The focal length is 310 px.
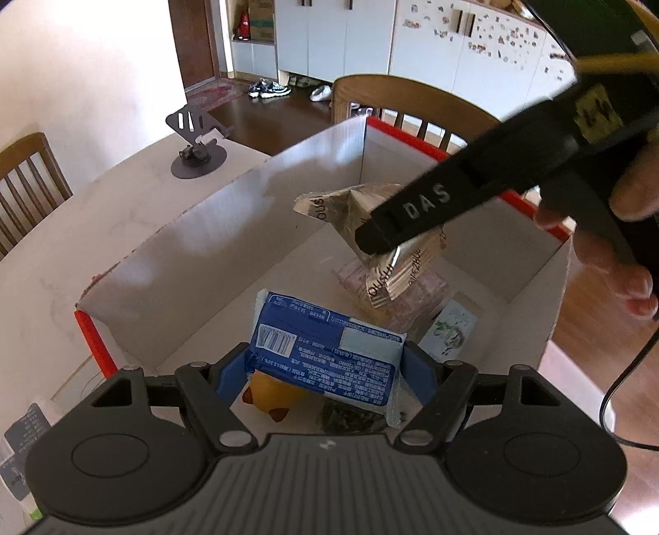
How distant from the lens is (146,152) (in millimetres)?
395

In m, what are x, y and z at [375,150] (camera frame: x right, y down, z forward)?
(0.042, -0.115, 0.264)

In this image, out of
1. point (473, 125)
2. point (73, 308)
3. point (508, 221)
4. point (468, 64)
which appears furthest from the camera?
point (468, 64)

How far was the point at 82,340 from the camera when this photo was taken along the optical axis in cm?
22.6

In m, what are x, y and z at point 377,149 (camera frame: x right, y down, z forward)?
(0.043, -0.115, 0.261)

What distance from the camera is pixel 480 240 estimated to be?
0.244m

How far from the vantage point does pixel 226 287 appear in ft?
0.791

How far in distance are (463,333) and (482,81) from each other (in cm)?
158.9

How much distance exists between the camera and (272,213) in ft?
0.771

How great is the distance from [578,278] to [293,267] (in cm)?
159.7

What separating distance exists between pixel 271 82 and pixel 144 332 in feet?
7.883

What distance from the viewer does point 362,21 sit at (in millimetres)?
1330

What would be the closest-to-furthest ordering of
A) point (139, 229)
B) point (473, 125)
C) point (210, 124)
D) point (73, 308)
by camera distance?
point (73, 308) < point (139, 229) < point (210, 124) < point (473, 125)

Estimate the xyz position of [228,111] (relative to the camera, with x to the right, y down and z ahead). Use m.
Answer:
(-0.743, -1.191, 1.911)

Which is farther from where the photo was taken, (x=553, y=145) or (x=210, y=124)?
(x=210, y=124)

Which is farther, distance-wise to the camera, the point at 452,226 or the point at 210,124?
the point at 210,124

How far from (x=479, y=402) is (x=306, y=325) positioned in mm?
83

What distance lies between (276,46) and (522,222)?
2.404m

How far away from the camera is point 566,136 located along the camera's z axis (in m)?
0.062

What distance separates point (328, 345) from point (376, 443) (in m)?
0.079

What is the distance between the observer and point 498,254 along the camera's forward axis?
23.9cm

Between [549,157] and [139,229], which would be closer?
[549,157]

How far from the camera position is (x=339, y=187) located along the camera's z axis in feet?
0.937
